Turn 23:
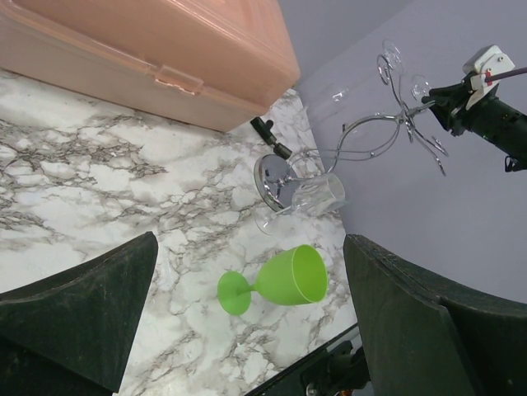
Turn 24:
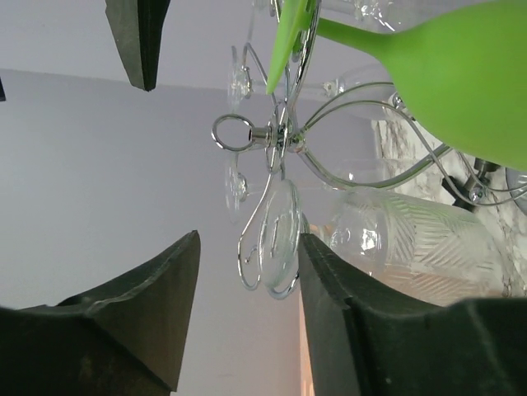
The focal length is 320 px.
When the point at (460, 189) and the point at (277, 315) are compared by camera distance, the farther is the point at (277, 315).
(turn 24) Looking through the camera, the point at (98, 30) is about 50.7 centimetres away.
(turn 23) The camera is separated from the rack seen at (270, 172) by 73.8 centimetres.
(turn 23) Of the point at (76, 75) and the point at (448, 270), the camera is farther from the point at (448, 270).
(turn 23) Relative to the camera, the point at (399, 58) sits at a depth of 86.2 centimetres.
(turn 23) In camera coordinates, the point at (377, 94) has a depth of 90.4 centimetres.
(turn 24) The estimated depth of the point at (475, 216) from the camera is 43.4 centimetres.
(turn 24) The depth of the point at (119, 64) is 58.4 centimetres.
